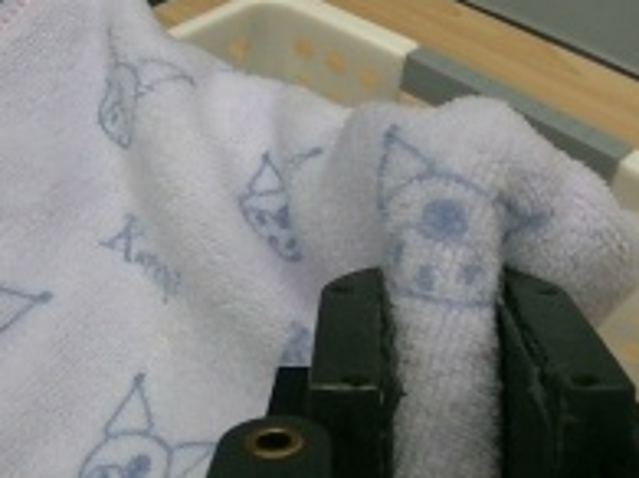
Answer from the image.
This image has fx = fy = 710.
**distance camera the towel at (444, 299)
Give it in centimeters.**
8.9cm

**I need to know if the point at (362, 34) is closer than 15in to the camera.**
Yes

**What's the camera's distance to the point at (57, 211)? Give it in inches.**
5.5in

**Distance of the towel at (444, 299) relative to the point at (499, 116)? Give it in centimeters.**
2.8cm

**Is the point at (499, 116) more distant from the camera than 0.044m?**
Yes

